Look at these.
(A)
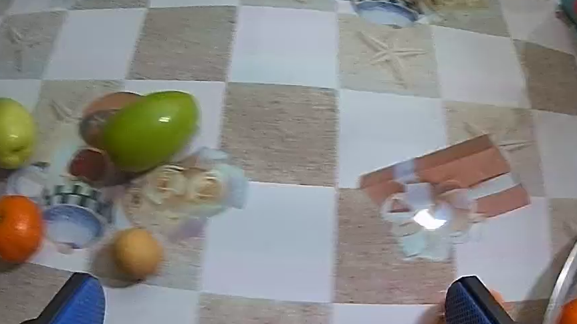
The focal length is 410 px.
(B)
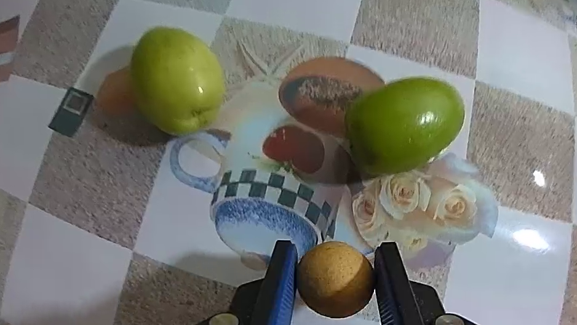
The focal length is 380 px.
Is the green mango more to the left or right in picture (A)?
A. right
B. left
B
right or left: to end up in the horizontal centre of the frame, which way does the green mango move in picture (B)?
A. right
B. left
B
